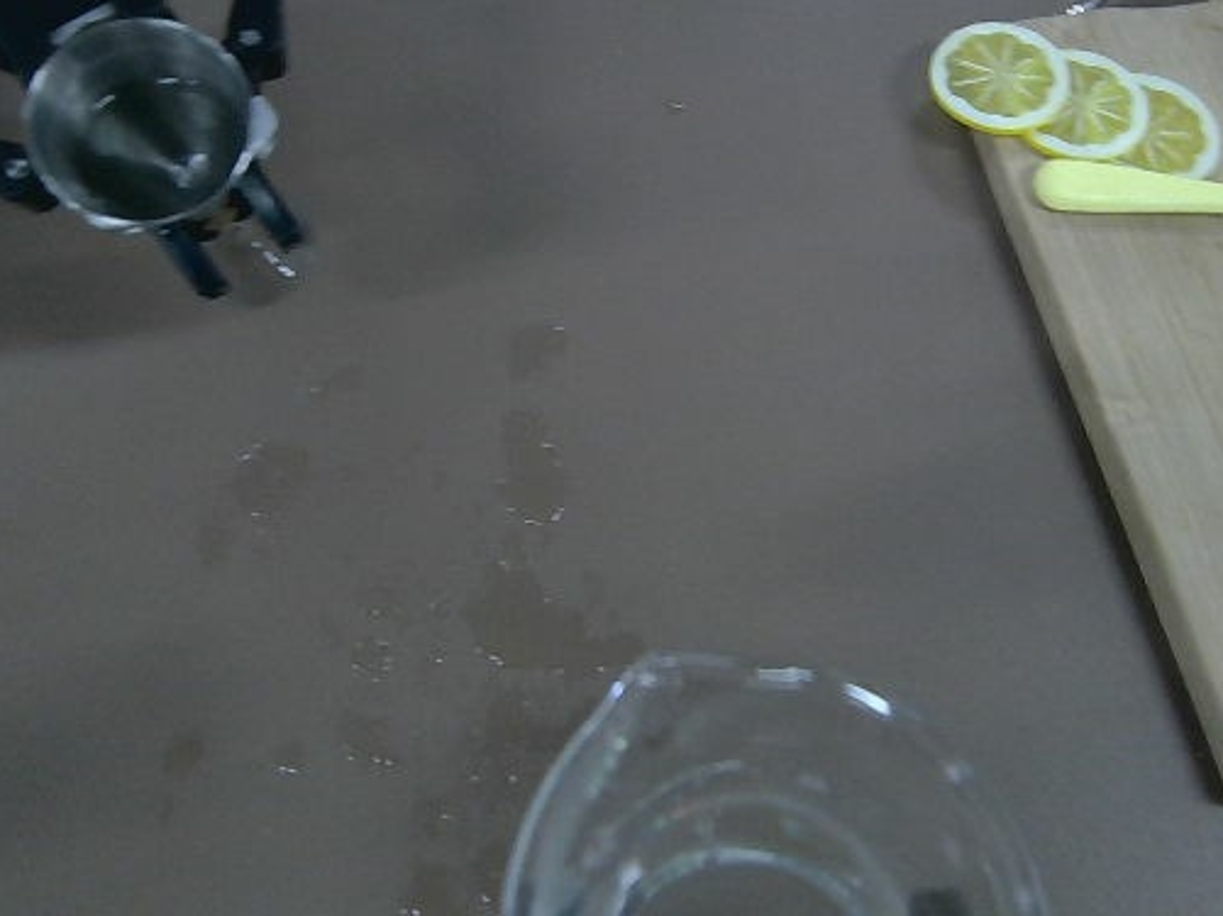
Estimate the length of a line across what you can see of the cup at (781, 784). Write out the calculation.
Real size ~ 15.2 cm
Opposite edges: (543, 784), (977, 784)
Size in pixels = 977 - 543 = 434 px
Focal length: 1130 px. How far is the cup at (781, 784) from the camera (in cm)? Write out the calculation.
Depth = focal length * real size / size in pixels = 1130 * 15.2 / 434 = 39.6 cm
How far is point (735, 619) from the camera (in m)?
0.41
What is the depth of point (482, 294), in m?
0.46
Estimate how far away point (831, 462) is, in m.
0.44
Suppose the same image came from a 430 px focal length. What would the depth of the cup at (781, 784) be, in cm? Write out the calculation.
Depth = focal length * real size / size in pixels = 430 * 15.2 / 434 = 15.1 cm
